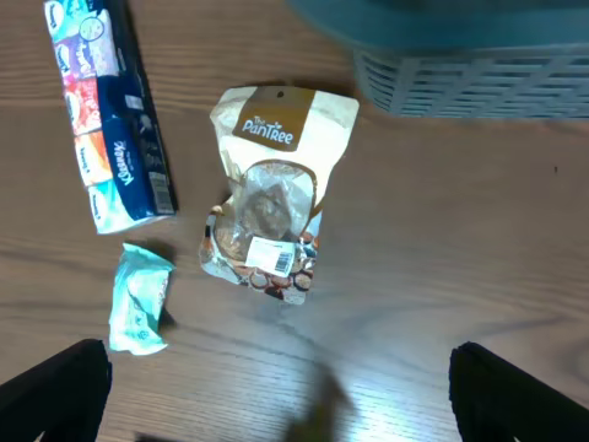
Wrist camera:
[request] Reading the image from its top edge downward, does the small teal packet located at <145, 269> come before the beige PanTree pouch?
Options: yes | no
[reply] no
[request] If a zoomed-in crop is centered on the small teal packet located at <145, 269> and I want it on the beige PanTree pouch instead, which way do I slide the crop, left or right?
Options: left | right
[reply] right
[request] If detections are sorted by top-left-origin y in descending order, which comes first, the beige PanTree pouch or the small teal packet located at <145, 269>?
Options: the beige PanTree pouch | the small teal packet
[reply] the small teal packet
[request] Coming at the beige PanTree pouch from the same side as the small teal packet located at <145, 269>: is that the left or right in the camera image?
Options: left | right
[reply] left
